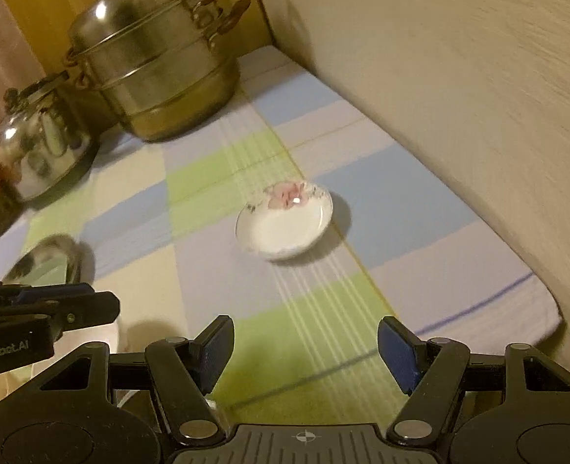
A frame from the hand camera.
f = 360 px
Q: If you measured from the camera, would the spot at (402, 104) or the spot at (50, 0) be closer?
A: The spot at (402, 104).
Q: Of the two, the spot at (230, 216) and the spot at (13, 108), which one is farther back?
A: The spot at (13, 108).
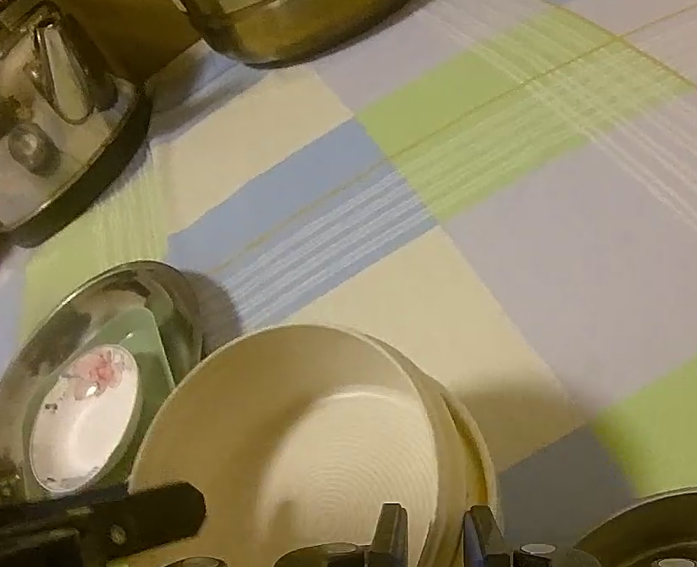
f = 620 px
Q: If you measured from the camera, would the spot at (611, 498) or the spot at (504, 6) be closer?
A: The spot at (611, 498).
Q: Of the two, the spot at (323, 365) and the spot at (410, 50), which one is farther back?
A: The spot at (410, 50).
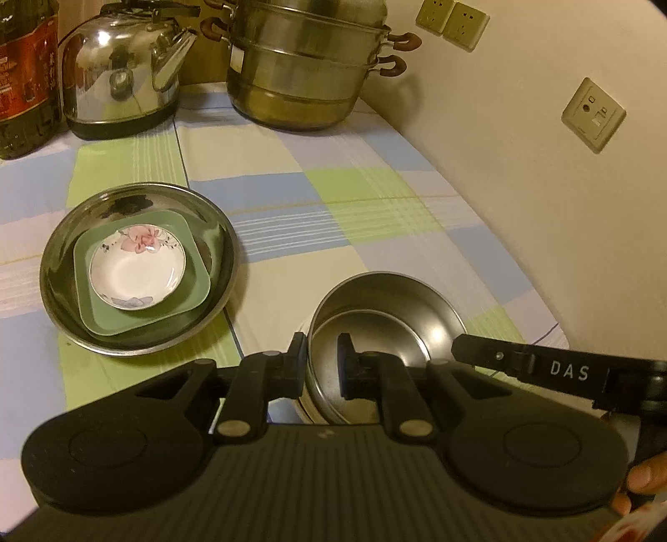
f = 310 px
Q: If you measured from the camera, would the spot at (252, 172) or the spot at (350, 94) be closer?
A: The spot at (252, 172).
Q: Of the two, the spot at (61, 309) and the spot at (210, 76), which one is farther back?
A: The spot at (210, 76).
